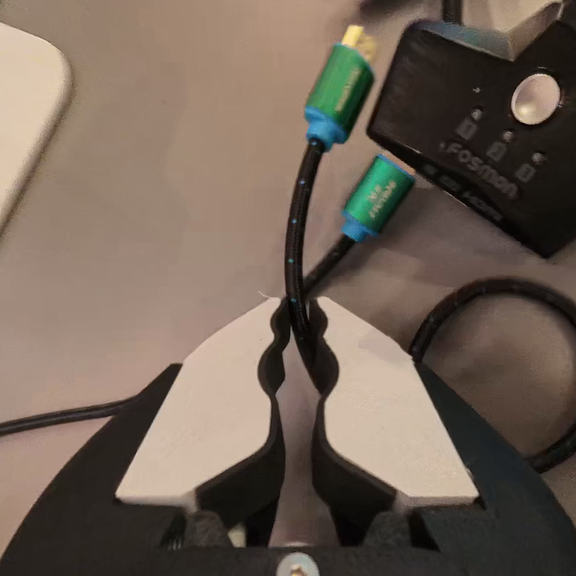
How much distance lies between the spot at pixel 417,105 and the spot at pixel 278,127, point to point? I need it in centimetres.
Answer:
7.9 cm
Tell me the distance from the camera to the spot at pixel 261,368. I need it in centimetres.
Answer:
9.0 cm
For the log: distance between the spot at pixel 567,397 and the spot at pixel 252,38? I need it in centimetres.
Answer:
23.2 cm
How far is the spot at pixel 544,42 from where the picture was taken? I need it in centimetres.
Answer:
12.2 cm
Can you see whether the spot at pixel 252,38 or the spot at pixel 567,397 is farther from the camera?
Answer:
The spot at pixel 252,38
